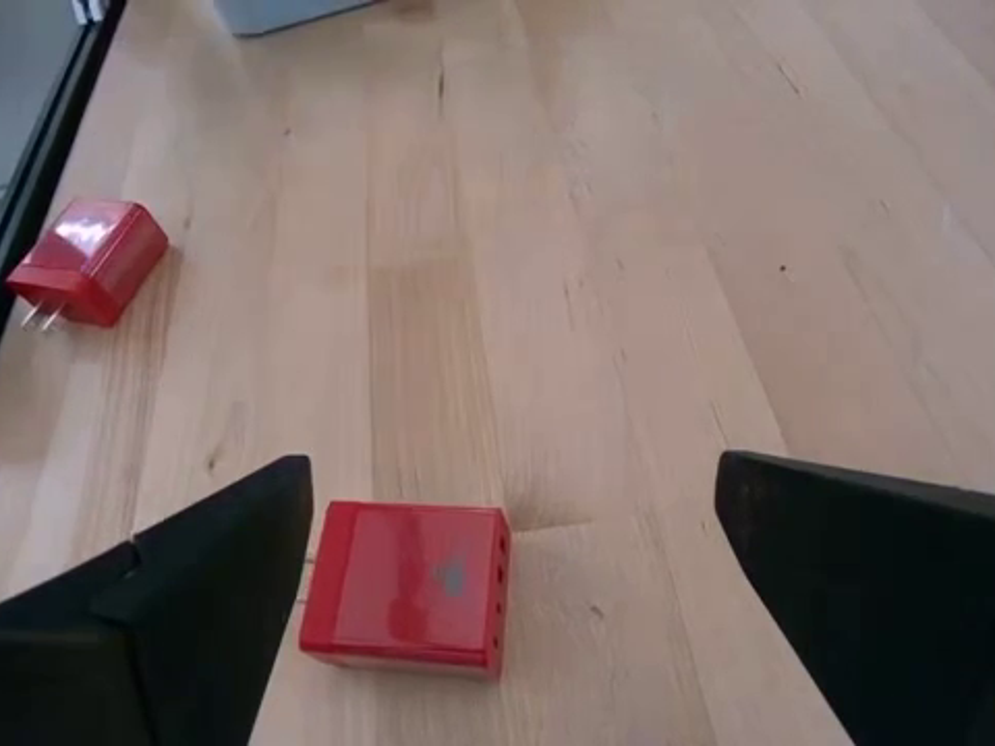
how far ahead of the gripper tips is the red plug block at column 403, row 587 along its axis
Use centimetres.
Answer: 6.2 cm
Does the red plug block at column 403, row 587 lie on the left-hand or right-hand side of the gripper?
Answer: Left
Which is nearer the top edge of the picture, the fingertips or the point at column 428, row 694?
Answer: The fingertips
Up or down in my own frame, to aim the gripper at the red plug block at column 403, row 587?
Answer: Down
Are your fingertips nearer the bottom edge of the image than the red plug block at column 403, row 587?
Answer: No
